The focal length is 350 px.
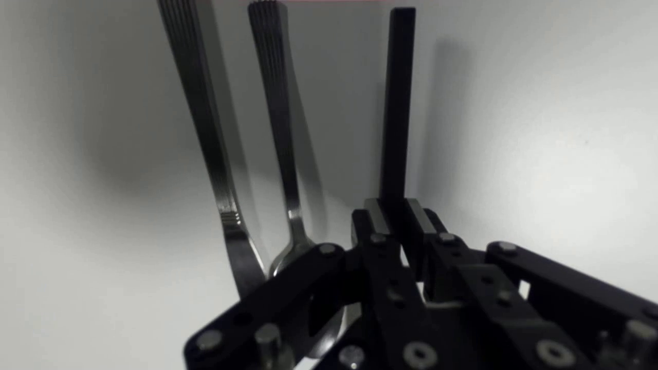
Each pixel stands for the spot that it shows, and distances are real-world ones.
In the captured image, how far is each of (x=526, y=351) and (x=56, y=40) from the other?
217mm

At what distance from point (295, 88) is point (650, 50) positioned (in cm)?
15.5

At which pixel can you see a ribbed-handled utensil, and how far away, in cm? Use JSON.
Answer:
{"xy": [200, 117], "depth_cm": 17.1}

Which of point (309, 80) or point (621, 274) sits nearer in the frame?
point (309, 80)

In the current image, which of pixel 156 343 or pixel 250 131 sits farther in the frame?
pixel 156 343

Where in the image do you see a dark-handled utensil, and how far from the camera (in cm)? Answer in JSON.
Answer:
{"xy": [398, 103], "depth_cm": 15.5}

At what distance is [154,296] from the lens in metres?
0.21

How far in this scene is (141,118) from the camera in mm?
176

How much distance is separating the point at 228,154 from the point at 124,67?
0.207 feet

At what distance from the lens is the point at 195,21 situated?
157 millimetres

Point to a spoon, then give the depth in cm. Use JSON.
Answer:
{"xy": [280, 117], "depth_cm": 17.1}

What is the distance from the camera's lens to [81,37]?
165 millimetres

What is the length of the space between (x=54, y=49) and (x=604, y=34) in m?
0.25

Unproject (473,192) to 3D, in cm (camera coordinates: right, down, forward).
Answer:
(7.6, 0.4, 17.8)

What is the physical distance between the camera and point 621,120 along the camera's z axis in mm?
162

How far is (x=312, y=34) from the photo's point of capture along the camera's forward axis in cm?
15.8

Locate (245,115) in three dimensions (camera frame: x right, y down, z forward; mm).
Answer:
(-38, -34, 173)

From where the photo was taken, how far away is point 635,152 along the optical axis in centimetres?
16.6

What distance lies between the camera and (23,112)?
7.07 inches

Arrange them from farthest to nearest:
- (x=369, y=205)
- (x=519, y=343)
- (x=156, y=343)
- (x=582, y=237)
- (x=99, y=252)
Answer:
(x=156, y=343) > (x=99, y=252) > (x=582, y=237) > (x=369, y=205) > (x=519, y=343)
